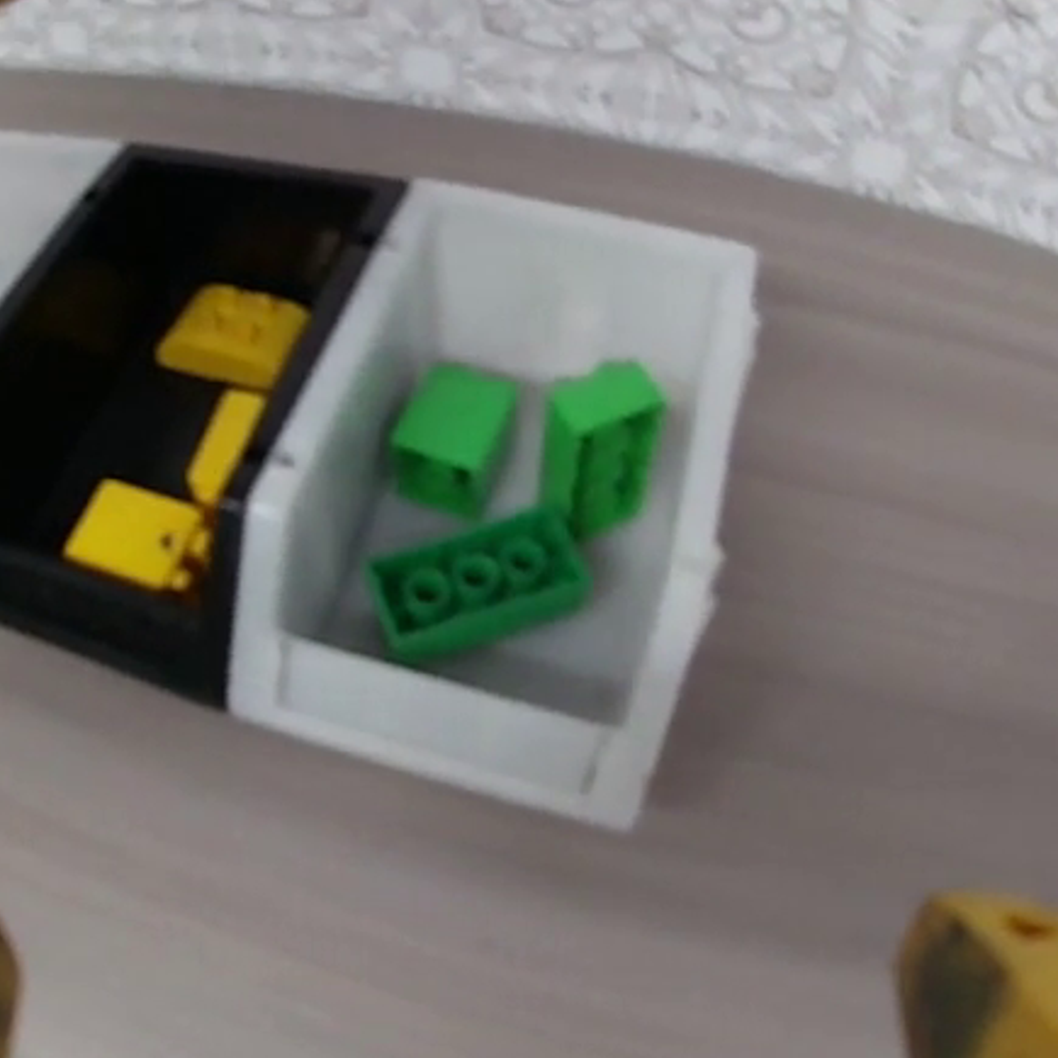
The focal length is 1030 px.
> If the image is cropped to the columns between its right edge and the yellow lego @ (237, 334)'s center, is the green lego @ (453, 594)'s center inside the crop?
Yes
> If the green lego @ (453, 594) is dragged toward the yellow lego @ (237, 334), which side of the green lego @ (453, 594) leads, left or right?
Left
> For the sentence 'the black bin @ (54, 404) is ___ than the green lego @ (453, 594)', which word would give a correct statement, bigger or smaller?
Bigger
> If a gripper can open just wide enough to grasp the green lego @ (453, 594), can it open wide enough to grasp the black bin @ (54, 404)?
No
